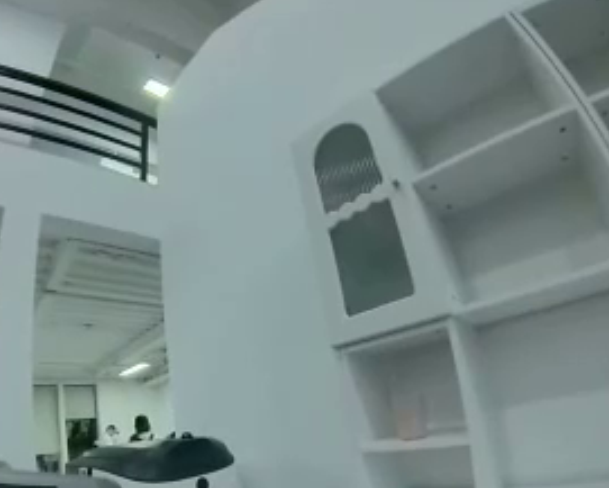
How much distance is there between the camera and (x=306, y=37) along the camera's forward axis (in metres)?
1.620

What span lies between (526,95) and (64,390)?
7.097 meters

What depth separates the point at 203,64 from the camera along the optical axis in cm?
236.1

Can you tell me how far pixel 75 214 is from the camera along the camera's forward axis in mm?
1760

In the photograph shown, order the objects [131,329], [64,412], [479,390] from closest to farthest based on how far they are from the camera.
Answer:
[479,390]
[131,329]
[64,412]

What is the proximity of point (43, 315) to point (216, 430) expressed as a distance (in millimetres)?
2679

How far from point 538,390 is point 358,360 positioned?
45.6 cm

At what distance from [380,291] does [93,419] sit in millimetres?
6659

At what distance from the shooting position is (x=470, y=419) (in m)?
0.585

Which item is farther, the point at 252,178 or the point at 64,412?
the point at 64,412

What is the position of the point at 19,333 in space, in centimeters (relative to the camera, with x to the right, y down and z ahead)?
(-134.9, 35.1, 125.6)

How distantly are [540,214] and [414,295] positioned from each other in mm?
436

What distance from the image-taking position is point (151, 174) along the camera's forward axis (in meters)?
2.571

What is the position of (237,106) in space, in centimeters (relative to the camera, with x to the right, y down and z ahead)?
(-35.3, -75.9, 186.7)

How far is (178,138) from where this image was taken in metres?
2.294

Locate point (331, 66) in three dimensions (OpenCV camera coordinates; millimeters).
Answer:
(119, -754, 1445)

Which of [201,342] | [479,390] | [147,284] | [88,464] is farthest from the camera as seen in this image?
[147,284]

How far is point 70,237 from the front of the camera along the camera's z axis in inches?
73.79

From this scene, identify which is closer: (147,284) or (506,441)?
(506,441)

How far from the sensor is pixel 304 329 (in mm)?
1191

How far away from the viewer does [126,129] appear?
8.548ft

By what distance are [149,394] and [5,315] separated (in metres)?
4.542
